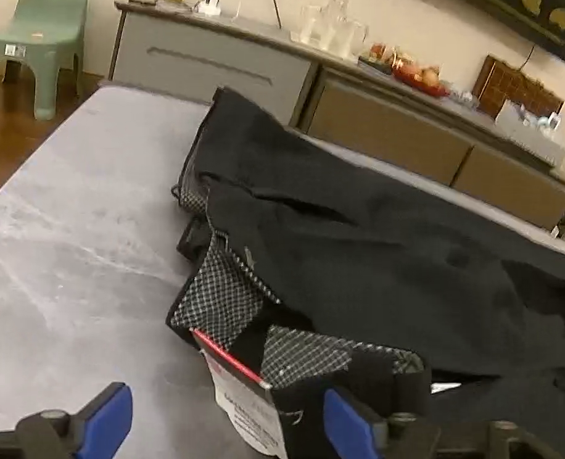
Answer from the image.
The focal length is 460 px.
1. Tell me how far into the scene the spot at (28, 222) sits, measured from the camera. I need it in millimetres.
approximately 263 mm
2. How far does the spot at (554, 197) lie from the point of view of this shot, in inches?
approximately 62.2 in
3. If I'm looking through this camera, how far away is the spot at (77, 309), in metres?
approximately 0.221 m
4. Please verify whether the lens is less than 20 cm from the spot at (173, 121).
no
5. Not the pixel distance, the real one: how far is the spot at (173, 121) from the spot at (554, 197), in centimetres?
approximately 162.5 cm
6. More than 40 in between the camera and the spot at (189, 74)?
yes
